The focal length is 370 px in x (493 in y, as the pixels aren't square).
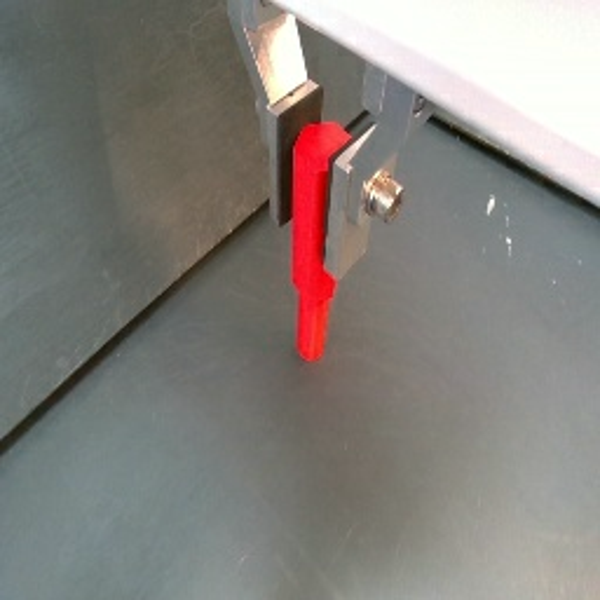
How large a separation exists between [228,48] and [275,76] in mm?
135

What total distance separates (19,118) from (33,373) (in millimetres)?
94

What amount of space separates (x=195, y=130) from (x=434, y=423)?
18.7 cm

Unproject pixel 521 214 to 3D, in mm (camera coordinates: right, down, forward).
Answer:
(162, -47, 258)

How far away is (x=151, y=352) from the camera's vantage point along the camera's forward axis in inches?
8.13

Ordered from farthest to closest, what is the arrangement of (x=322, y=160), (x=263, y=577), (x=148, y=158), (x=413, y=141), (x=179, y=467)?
(x=413, y=141), (x=148, y=158), (x=179, y=467), (x=263, y=577), (x=322, y=160)

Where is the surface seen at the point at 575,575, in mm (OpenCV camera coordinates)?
(119, 86, 154)

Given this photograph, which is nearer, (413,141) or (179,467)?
(179,467)

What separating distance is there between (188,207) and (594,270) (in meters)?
0.26

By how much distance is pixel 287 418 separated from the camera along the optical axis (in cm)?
18.8

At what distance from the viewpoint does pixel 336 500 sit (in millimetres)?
169

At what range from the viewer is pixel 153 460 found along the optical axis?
17.8cm

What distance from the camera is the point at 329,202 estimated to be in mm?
133

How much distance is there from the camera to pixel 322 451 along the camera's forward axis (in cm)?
17.9

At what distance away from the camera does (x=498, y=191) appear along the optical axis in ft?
0.89

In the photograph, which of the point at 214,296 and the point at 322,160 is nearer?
the point at 322,160

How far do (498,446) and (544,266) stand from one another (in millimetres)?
110

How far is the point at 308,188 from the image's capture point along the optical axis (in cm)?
13.4

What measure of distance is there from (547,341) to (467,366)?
0.05m

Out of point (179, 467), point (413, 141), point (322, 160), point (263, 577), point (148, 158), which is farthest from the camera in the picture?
point (413, 141)

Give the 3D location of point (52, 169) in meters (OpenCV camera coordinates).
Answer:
(-0.122, -0.051, 0.185)

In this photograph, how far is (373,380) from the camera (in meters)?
0.20
